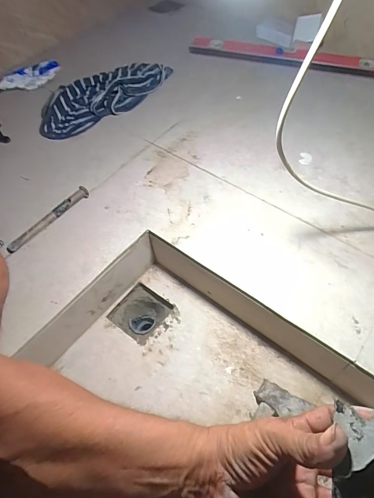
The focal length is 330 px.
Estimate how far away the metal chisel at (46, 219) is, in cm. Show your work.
Opposite edges: (9, 252), (87, 189)
True size ≈ 20.2 cm
Apparent size = √((87 - 9)² + (252 - 189)²) = 100 px
Distance from the camera = focal length · true size / apparent size = 330 · 20.2 / 100 = 66.7 cm
